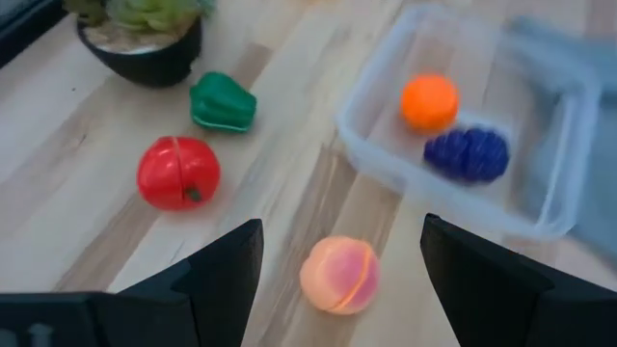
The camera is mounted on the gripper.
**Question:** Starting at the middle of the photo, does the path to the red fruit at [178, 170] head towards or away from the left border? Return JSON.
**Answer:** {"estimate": "towards"}

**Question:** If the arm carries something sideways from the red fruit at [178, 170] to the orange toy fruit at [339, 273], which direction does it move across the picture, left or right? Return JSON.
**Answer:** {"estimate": "right"}

